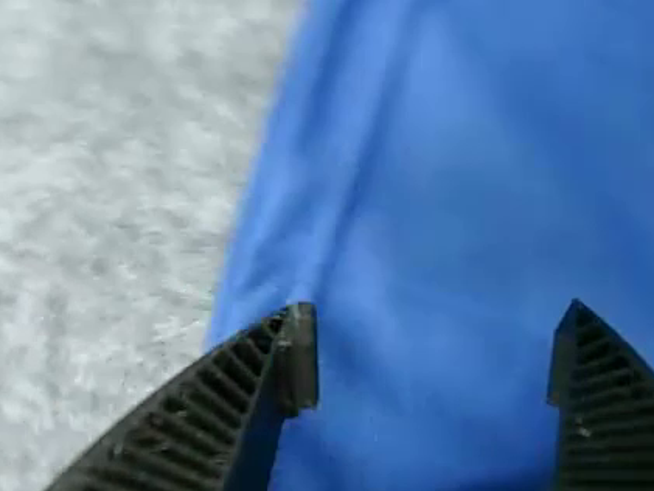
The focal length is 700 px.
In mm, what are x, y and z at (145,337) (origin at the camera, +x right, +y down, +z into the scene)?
(-41, 21, 164)

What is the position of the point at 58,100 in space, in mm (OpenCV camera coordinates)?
(-56, -30, 147)

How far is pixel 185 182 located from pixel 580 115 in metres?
0.084

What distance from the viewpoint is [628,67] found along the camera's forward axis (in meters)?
0.142

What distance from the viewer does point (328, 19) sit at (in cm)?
14.0

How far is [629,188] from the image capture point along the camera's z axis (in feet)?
0.483

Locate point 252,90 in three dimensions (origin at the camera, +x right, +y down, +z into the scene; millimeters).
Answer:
(-16, -32, 146)

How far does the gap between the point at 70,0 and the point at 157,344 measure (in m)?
0.076

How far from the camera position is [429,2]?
0.139 meters

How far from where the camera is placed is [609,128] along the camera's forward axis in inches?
5.69

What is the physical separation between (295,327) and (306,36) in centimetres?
5.9

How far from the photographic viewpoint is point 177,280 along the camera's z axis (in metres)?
0.159

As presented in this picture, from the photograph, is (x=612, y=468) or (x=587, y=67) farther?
(x=587, y=67)

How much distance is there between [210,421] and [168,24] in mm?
82

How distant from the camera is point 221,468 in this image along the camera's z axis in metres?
0.091

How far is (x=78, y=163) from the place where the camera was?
15.1 centimetres

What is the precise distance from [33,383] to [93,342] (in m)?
0.018

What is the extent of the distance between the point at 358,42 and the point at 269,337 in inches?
2.46

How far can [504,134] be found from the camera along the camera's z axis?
0.144m

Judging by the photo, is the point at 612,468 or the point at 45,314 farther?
the point at 45,314
